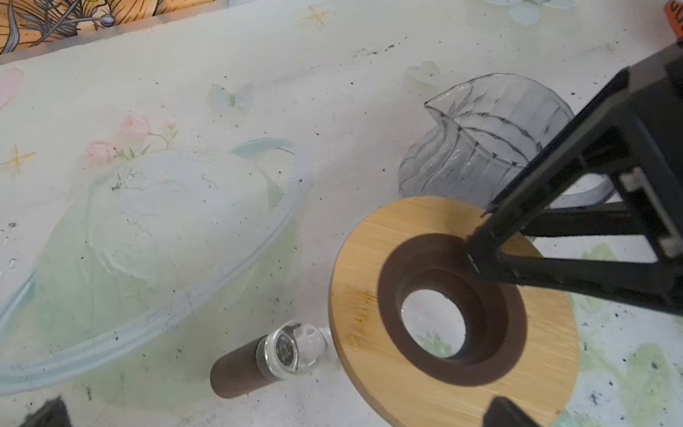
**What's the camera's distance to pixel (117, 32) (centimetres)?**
About 41.8cm.

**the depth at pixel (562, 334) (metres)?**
It's about 0.186m away.

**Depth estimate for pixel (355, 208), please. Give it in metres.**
Roughly 0.346m from the viewpoint.

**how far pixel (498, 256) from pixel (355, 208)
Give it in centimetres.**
approx 17.6cm

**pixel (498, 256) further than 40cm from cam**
Nope

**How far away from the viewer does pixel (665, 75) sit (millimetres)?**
Estimated at 133mm.

